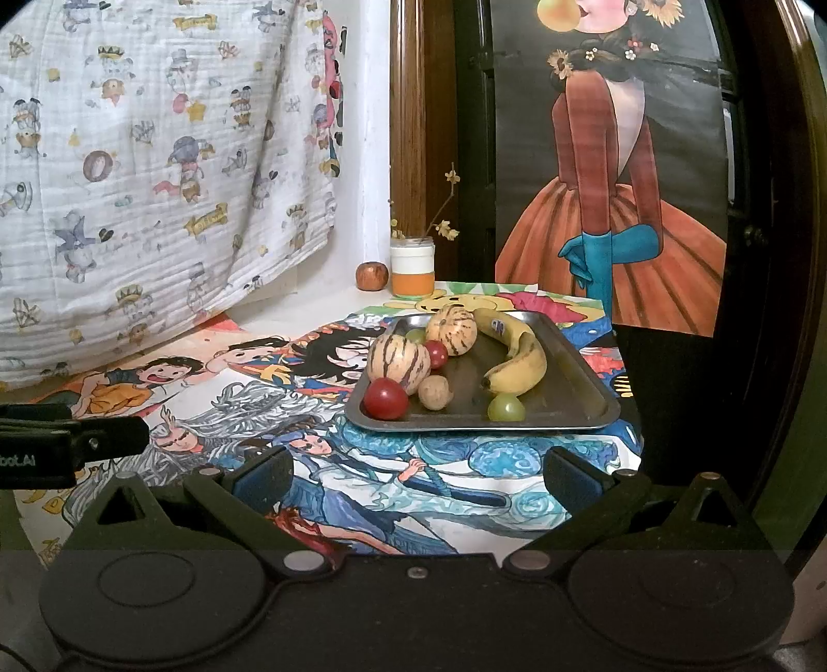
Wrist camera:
Edge to edge, how wide is the walnut at pixel (435, 393)? 1.0 inches.
For this photo, is the walnut at pixel (435, 393) or the tray at pixel (569, 372) closer to the camera? The walnut.
how far is the tray at pixel (569, 372) from the banana at pixel (517, 357) in real life 2.5 inches.
